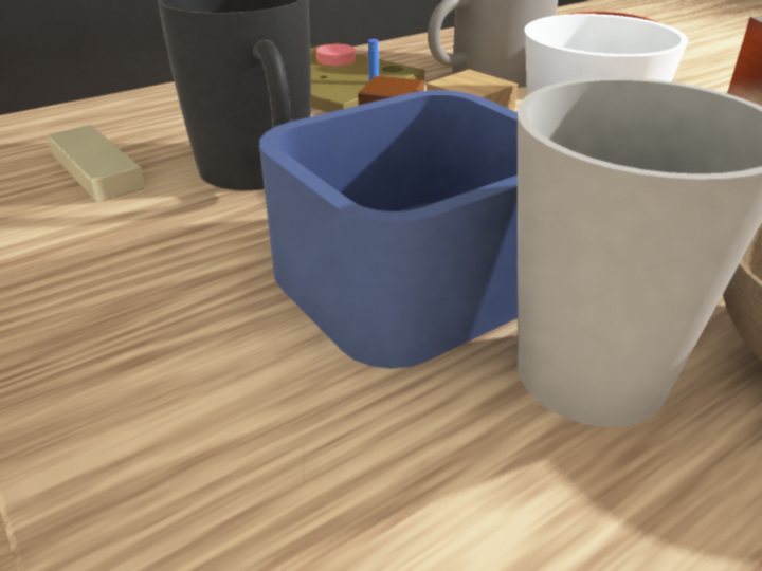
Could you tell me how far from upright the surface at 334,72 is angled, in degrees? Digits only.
90
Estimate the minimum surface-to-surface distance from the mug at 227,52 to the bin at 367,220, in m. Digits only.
0.036
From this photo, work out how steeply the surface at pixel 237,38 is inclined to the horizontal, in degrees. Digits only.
90
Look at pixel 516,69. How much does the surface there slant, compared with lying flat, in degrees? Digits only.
90
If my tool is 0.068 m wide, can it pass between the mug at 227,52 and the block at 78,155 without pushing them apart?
no
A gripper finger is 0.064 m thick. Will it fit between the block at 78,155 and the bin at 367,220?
yes
